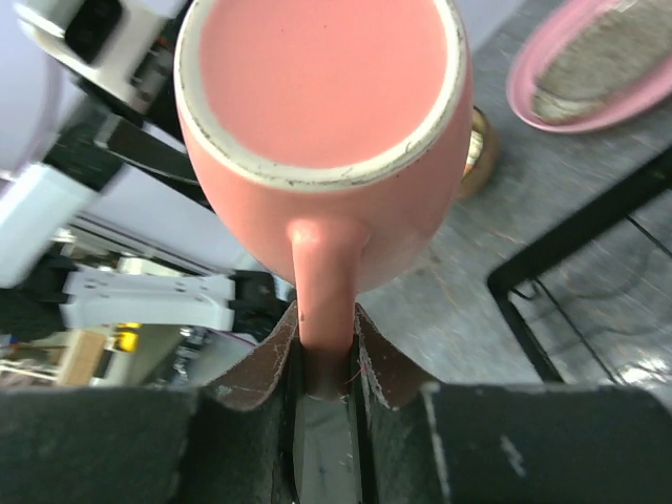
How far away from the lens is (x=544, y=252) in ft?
1.177

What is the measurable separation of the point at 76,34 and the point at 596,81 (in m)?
0.477

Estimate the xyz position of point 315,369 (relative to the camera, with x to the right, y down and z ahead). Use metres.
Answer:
(-0.005, 0.032, 0.112)

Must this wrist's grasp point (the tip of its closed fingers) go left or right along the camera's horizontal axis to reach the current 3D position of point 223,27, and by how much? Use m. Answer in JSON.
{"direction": "left", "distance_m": 0.021}

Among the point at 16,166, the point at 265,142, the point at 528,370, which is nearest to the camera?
the point at 265,142

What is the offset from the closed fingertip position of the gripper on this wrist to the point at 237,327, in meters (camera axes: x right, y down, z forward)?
(-0.126, 0.078, 0.396)

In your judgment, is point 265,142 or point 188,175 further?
point 188,175

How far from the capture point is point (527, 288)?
41.4 cm

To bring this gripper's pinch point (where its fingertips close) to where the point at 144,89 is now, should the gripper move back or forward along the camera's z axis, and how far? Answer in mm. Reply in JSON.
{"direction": "forward", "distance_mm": 110}

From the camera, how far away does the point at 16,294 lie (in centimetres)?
43.8

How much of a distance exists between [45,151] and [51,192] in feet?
0.136

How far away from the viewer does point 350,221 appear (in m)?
0.083

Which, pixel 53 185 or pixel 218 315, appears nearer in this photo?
pixel 53 185

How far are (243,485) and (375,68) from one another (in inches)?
2.86

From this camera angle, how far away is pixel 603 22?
457 mm

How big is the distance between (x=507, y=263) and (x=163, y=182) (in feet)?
0.940

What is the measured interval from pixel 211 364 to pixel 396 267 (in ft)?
2.654

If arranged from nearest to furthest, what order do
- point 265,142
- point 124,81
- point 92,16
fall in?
1. point 265,142
2. point 92,16
3. point 124,81

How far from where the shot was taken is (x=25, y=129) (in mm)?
633

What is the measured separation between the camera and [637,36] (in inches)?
16.54

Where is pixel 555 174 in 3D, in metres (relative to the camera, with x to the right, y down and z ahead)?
(0.240, -0.084, 0.441)

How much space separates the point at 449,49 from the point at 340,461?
0.515 meters

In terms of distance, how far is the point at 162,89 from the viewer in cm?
26.7

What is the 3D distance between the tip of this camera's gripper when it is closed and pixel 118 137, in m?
0.180

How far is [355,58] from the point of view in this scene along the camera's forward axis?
0.080 meters

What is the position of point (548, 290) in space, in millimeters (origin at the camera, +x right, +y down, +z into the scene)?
(209, 37, 398)

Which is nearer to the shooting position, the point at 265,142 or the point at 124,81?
the point at 265,142
